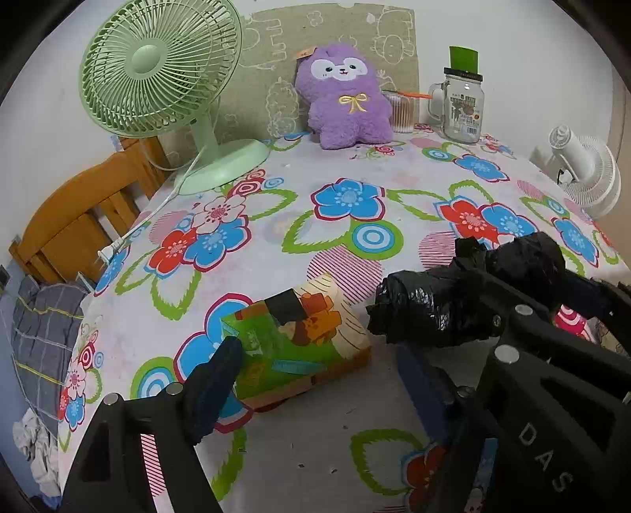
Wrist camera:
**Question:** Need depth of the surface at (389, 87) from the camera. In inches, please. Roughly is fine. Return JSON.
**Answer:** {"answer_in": 14}

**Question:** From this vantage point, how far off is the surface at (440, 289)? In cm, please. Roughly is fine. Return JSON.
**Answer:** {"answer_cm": 10}

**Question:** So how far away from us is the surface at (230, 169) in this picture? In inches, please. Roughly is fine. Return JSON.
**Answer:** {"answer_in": 12}

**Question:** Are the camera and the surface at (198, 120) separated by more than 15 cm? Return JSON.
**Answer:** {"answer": true}

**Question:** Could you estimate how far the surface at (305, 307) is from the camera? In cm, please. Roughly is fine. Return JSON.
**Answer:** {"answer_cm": 13}

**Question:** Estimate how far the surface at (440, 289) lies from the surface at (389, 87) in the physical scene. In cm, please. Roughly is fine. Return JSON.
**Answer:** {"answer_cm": 48}

